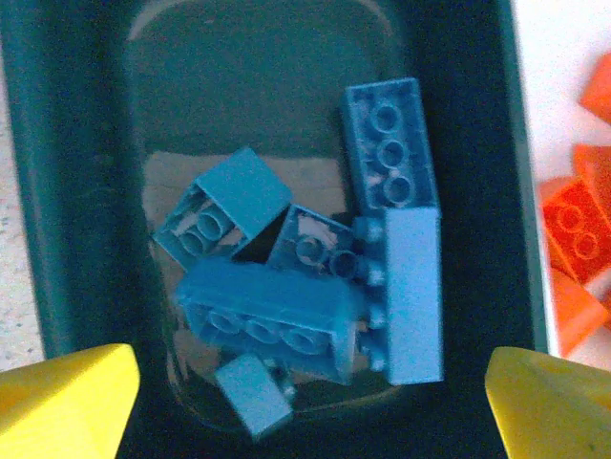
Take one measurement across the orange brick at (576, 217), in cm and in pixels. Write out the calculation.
Real span: about 5.1 cm
Edge pixels: (570, 180), (587, 281)
Span in the image = sqrt((587 - 570)^2 + (281 - 180)^2) = 102 px
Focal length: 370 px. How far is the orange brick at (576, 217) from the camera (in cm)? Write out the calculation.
Depth = focal length * real span / span in the image = 370 * 5.1 / 102 = 18.5 cm
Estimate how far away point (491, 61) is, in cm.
13.2
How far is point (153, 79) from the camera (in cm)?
17.2
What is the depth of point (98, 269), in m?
0.138
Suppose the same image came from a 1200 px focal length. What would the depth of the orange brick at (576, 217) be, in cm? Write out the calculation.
Depth = focal length * real span / span in the image = 1200 * 5.1 / 102 = 60.0 cm
